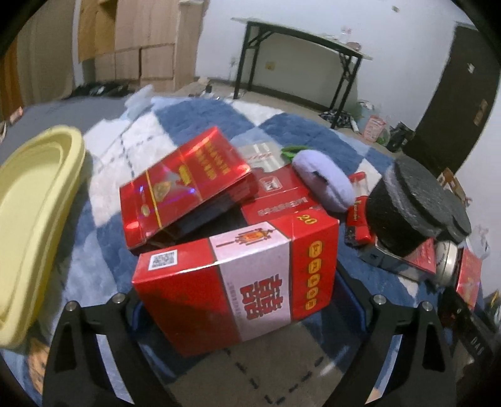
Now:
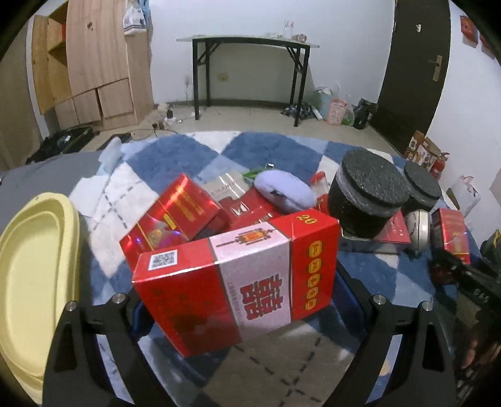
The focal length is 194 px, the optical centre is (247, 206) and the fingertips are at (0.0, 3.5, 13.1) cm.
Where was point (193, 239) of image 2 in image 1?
[208, 202]
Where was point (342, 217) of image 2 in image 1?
[380, 224]
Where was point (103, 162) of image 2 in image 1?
[129, 108]
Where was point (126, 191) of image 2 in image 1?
[144, 140]
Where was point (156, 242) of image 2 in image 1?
[161, 195]
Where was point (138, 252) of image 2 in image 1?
[137, 203]
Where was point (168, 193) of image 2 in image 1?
[192, 143]
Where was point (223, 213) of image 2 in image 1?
[253, 179]
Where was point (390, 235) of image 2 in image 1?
[419, 260]
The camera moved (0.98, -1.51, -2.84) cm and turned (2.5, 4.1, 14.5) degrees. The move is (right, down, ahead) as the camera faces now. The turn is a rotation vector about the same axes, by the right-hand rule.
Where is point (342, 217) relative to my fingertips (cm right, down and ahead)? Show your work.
Same point in image 1: (380, 224)
Lens distortion: too large to triangulate
Estimated depth: about 15.5 cm
Right of the camera: about 8.3 cm
Down from the camera: about 0.9 cm
From the fingertips = (right, down, depth) - fingertips = (8.3, 0.9, 15.5) - (0.0, 3.5, 13.1) = (8.3, -2.6, 2.4) cm
Between the fingers? no
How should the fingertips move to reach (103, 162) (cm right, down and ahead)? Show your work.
Same point in image 1: (129, 108)
Lens distortion: too large to triangulate
Estimated depth: about 22.3 cm
Right of the camera: about -21.3 cm
Down from the camera: about -6.5 cm
From the fingertips = (right, down, depth) - fingertips = (-21.3, -6.5, 22.3) - (0.0, 3.5, 13.1) = (-21.3, -10.0, 9.2) cm
Between the fingers? no
